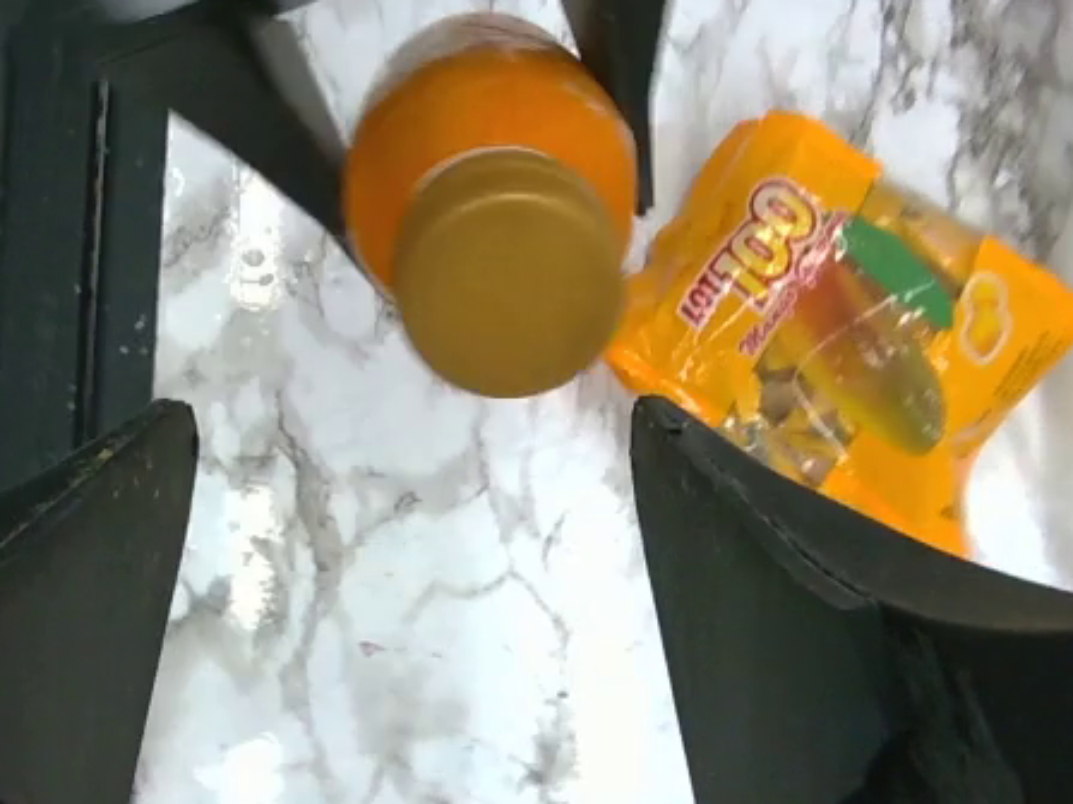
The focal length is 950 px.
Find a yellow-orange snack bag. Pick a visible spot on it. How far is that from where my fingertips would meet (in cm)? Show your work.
Where the fingertips would meet: at (409, 422), depth ≈ 14.9 cm
Yellow-orange snack bag: at (834, 322), depth ≈ 36.9 cm
Ahead = object depth - fingertip depth = 36.9 - 14.9 = 22.0 cm
Right of the fingertips ≈ 15.8 cm
Down from the fingertips ≈ -1.0 cm
Straight-line distance = sqrt(ahead^2 + right^2 + down^2) = sqrt(22.0^2 + 15.8^2 + (-1.0)^2) = 27.1 cm
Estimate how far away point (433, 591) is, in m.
0.438
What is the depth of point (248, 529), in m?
0.443
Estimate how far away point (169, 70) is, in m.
0.159
